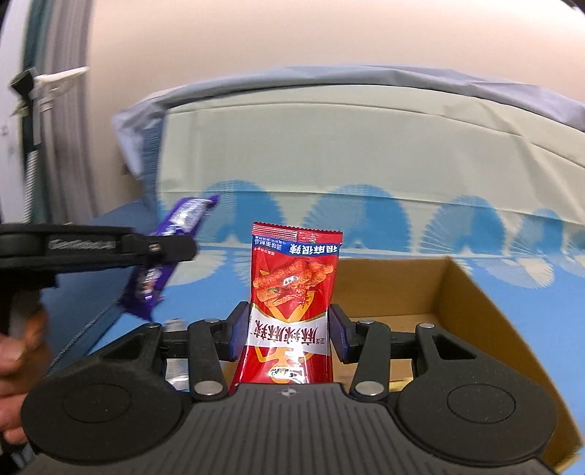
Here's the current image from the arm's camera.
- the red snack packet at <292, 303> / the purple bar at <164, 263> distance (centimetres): 9
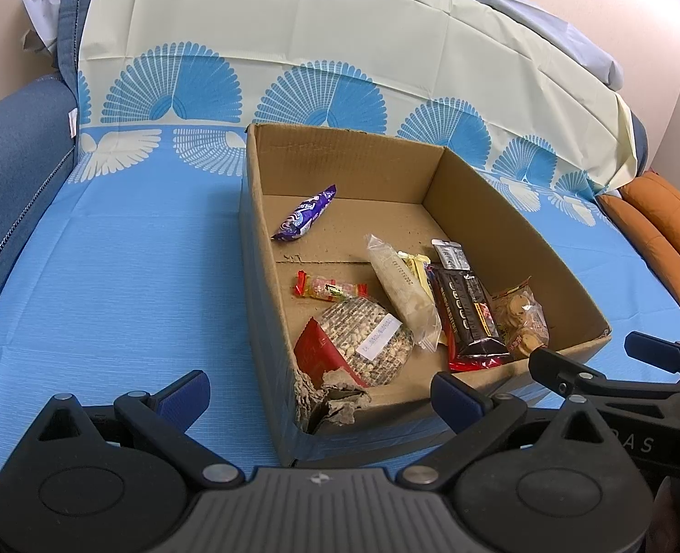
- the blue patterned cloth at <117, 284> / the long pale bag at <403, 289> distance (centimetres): 29
